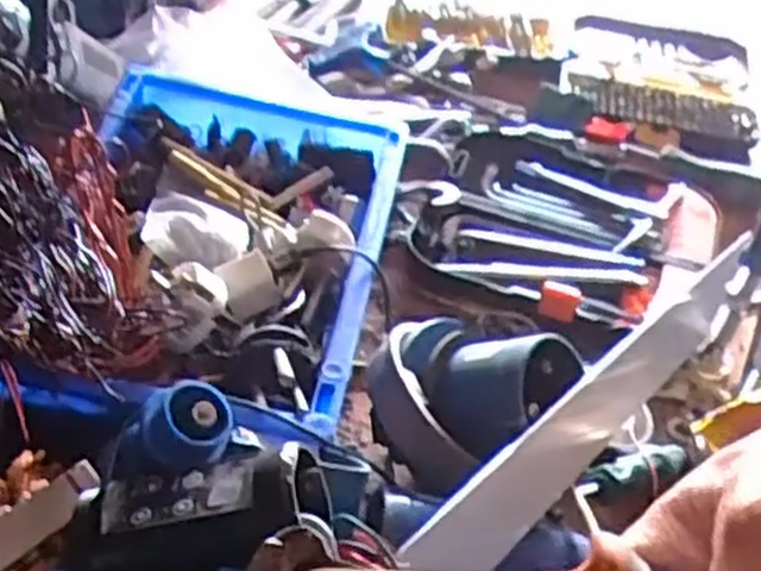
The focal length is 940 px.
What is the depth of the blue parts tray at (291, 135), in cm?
60.3
